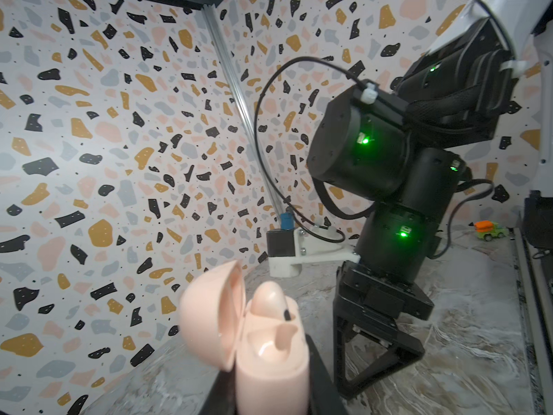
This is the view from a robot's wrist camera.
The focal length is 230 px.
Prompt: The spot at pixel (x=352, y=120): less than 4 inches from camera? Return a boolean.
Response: false

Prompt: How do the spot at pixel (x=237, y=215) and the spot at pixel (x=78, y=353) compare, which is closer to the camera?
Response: The spot at pixel (x=78, y=353) is closer to the camera.

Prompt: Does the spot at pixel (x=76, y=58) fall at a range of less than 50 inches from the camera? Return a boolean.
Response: true

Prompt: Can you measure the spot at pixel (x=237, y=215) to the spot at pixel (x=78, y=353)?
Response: About 22.7 inches apart.

